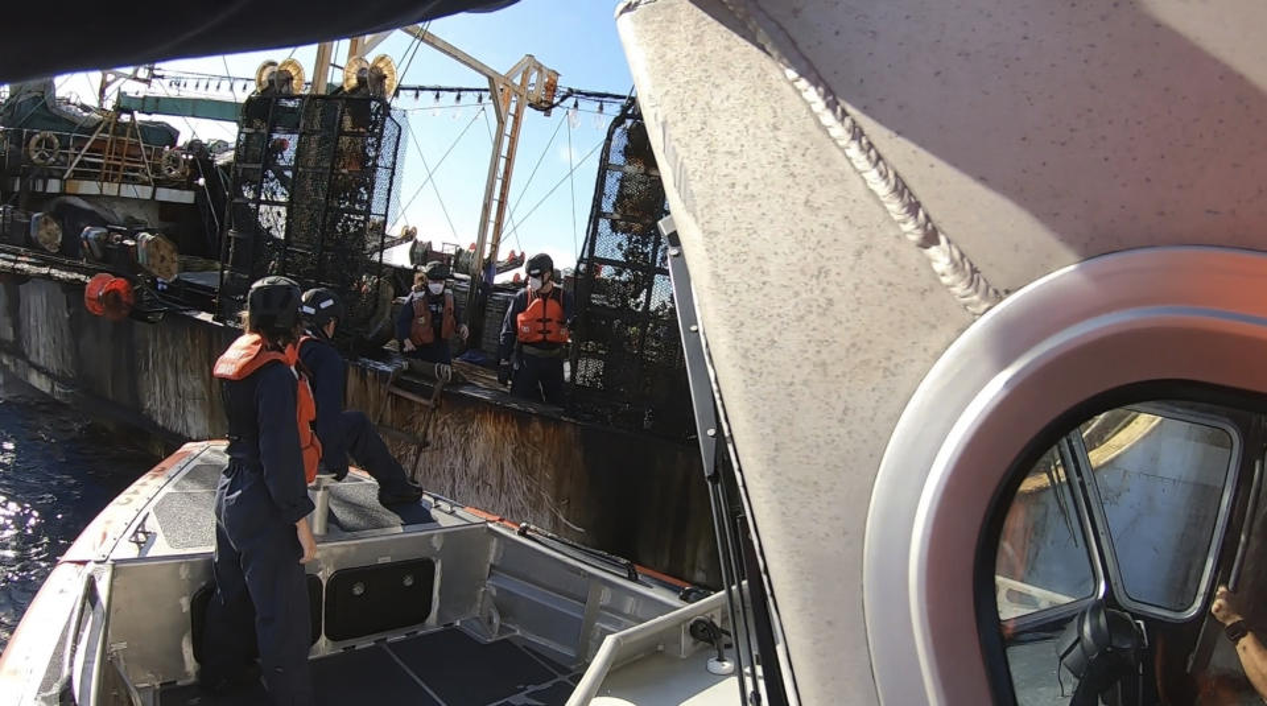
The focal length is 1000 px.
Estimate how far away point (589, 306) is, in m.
6.765
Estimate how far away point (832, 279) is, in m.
1.900
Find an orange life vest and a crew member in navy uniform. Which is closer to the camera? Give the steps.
Orange life vest: at (304, 399), depth ≈ 409.3 cm
Crew member in navy uniform: at (331, 409), depth ≈ 484.2 cm
Comparison: 409.3 < 484.2
Closer to the camera: orange life vest
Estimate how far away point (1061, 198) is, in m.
1.791
